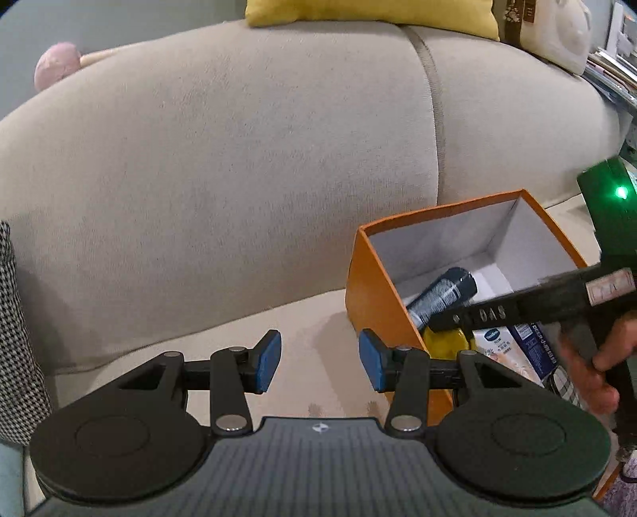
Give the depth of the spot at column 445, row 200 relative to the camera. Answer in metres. 0.347 m
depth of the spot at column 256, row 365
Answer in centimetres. 9.7 cm
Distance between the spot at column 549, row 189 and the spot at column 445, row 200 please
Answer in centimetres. 28.1 cm
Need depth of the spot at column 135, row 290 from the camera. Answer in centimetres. 25.5 cm
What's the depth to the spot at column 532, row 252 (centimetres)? 27.8 cm
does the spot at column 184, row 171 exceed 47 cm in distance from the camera no
